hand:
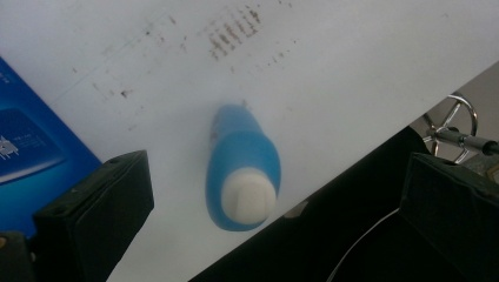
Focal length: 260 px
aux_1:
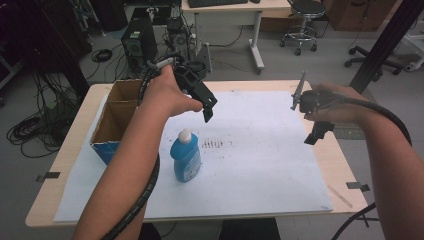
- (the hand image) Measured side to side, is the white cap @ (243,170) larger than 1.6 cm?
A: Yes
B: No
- A
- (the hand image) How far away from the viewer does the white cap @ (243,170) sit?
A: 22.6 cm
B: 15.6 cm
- B
